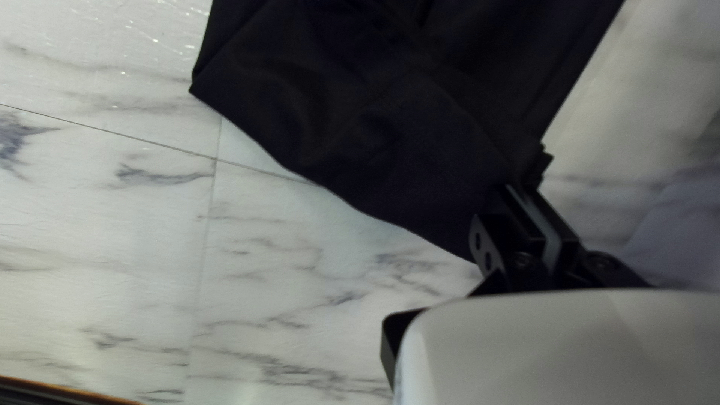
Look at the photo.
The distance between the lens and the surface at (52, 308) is thirty-four centimetres.
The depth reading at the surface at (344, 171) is twenty-four centimetres.
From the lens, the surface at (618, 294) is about eight centimetres away.
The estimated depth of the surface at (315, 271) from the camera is thirty-one centimetres.
